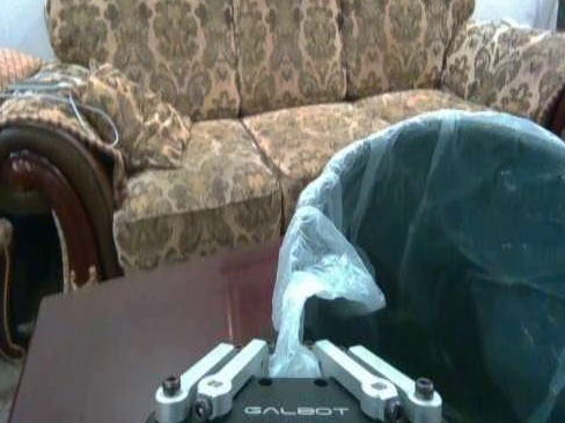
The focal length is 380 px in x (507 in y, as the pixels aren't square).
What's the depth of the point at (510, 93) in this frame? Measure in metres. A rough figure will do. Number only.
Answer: 1.66
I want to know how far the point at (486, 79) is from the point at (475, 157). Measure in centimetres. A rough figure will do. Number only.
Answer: 178
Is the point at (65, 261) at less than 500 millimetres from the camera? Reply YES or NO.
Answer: NO
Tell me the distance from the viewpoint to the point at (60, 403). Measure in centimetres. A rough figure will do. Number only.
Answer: 53
